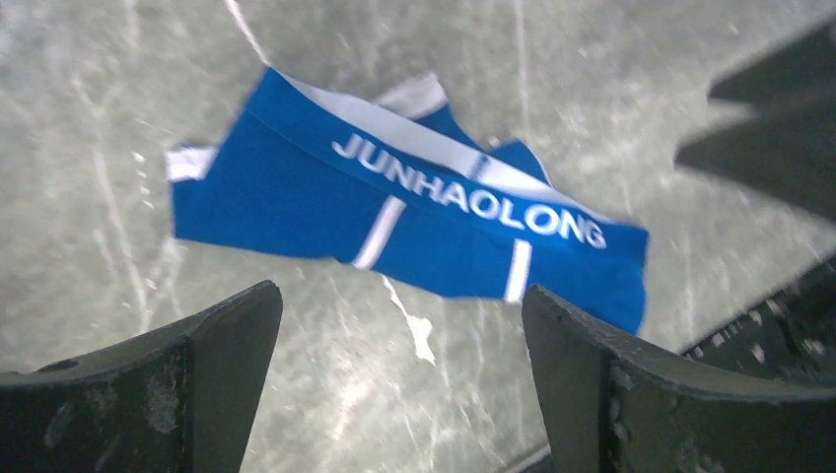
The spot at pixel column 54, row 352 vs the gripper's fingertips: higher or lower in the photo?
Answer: lower
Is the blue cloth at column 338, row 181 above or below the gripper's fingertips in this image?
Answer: above
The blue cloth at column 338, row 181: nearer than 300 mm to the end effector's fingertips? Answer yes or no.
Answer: yes
